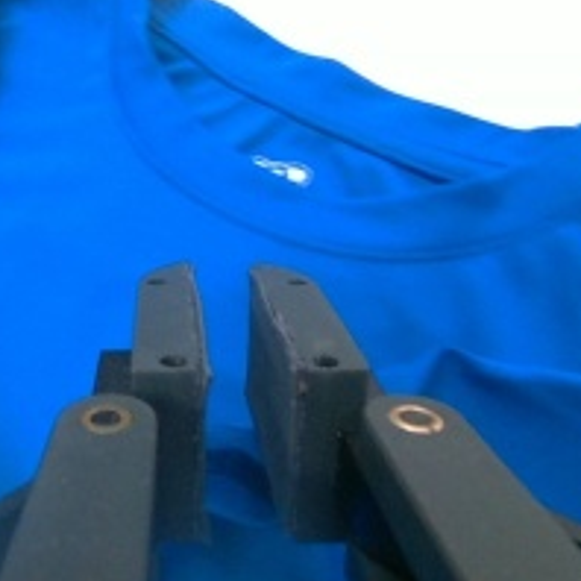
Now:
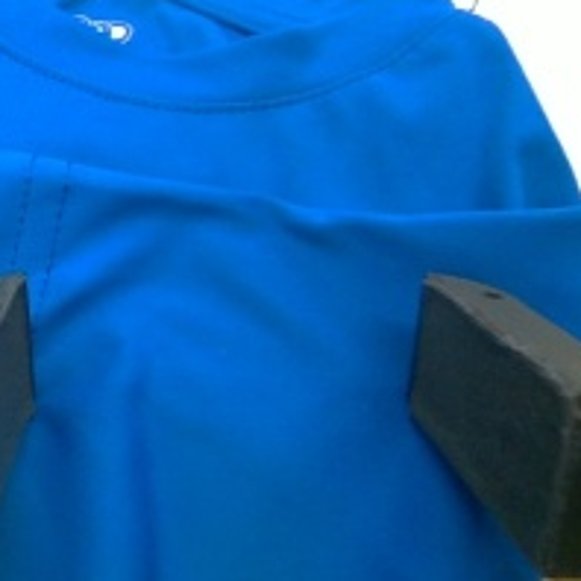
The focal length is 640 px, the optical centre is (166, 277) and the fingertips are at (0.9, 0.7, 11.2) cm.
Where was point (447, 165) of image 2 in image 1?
out of view
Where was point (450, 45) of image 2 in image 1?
out of view
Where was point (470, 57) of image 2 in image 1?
out of view
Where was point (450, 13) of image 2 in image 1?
out of view
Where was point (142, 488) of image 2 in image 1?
out of view
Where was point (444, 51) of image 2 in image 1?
out of view
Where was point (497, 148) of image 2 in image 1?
out of view
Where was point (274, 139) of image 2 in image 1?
[457, 291]
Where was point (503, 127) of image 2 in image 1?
out of view
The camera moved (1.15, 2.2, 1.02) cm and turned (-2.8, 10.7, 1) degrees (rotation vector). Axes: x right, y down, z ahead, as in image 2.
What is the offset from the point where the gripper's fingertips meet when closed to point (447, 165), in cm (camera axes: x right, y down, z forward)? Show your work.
Match in image 1: out of view, so can't triangulate
Depth ≈ 10.5 cm
Right of the camera = (x - centre x) · depth / focal length = (447 - 166) · 10.5 / 640 = 4.6 cm
Down from the camera = (y - centre y) · depth / focal length = (165 - 277) · 10.5 / 640 = -1.8 cm
Offset = (right, down, depth) - fingertips = (4.6, -1.8, 10.5) - (0.9, 0.7, 11.2) = (3.7, -2.5, -0.7) cm
Would closing now pinch that exact spot? no
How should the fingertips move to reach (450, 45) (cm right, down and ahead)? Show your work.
Match in image 1: out of view, so can't triangulate
Depth ≈ 13.3 cm
Right of the camera = (x - centre x) · depth / focal length = (450 - 166) · 13.3 / 640 = 5.9 cm
Down from the camera = (y - centre y) · depth / focal length = (45 - 277) · 13.3 / 640 = -4.8 cm
Offset = (right, down, depth) - fingertips = (5.9, -4.8, 13.3) - (0.9, 0.7, 11.2) = (5.0, -5.5, 2.1) cm
Would closing now pinch that exact spot? no
